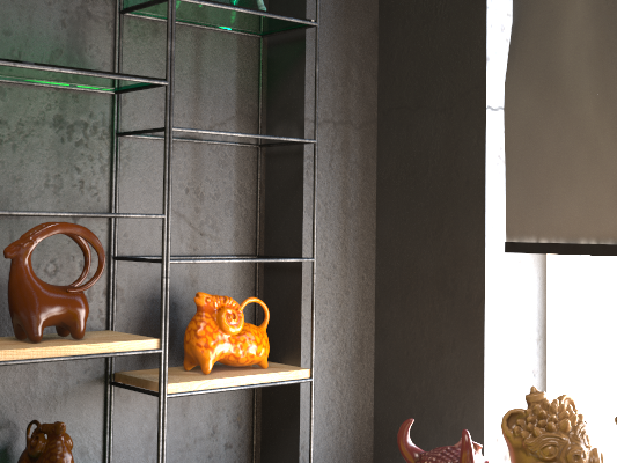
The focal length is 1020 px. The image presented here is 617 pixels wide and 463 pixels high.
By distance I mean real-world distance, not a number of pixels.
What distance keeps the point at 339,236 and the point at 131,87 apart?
2.59 ft

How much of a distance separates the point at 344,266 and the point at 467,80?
2.19ft

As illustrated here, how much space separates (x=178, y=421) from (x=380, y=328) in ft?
2.21

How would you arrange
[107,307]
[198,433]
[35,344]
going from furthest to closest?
[198,433], [107,307], [35,344]

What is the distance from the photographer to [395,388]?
3.12 meters

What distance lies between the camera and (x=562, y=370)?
300cm

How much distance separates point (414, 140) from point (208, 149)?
62 centimetres

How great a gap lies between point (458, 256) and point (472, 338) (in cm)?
23

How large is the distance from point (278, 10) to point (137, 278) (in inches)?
36.2

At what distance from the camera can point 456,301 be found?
115 inches

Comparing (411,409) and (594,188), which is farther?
(411,409)

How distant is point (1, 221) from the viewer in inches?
102

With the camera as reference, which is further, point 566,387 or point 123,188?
point 566,387

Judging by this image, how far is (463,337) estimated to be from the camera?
291 cm

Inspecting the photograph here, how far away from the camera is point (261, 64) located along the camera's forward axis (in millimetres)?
3101

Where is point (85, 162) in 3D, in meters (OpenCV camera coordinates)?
(-0.60, -0.18, 2.73)

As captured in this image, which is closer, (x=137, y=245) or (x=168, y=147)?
(x=168, y=147)

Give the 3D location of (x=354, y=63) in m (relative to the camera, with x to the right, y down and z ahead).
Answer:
(0.14, -0.52, 3.12)

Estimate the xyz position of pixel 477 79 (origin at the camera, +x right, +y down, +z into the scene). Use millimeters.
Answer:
(479, -431, 2874)

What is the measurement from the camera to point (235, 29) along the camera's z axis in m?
3.03

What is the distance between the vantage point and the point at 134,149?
2832 mm

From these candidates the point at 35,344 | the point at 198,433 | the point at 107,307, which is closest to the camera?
the point at 35,344

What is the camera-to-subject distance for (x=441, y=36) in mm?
2977
